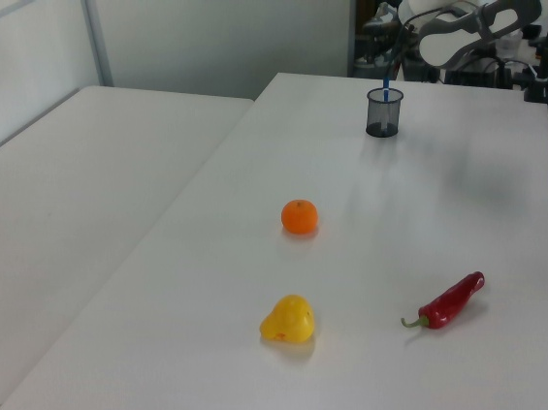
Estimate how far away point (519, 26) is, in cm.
102.2
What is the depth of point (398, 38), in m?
1.32
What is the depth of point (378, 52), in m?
1.40
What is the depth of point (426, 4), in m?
1.20
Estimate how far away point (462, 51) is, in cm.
112.1
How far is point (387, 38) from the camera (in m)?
1.35
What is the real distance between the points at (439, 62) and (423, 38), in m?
0.06
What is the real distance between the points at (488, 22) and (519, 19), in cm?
5.3
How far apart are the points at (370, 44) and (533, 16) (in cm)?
42.6
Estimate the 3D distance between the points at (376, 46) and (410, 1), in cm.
13.8
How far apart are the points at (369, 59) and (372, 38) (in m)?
0.08
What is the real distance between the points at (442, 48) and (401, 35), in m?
0.20
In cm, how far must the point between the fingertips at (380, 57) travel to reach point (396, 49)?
4.0
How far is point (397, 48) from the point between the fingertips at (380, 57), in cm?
4.3
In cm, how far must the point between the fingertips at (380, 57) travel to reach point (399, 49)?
4.8
